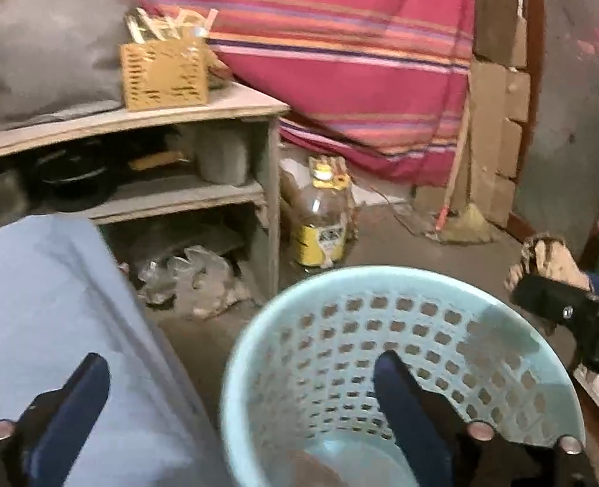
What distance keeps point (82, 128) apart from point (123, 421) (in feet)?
1.724

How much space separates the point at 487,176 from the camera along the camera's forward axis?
1.443m

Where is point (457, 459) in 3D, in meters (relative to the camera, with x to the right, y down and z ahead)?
(0.037, 0.046, 0.064)

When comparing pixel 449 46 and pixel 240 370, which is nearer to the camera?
pixel 240 370

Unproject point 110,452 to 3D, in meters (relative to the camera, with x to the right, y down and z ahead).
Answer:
(-0.099, 0.115, 0.154)

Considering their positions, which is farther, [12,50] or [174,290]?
[174,290]

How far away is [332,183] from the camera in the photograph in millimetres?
985

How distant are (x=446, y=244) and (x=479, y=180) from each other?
370mm

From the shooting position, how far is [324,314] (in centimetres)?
28.3

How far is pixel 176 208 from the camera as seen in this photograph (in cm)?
69.9

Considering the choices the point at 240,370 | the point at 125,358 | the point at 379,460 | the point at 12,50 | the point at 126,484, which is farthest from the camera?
the point at 12,50

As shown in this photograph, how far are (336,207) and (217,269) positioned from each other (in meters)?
0.384

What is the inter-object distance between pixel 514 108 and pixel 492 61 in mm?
216

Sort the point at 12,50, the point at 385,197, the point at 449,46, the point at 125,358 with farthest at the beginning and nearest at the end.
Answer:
the point at 385,197, the point at 449,46, the point at 12,50, the point at 125,358

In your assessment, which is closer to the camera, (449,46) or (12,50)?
(12,50)

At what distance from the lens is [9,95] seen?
510mm

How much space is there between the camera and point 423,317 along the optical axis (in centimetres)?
30.3

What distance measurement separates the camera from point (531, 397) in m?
0.226

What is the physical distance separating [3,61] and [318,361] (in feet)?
2.479

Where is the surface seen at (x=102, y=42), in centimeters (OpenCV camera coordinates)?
(-34.6, -38.2, 52.1)

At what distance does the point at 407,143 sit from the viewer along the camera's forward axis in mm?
1285

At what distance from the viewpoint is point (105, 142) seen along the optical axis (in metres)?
0.678

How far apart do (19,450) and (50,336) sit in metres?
0.209
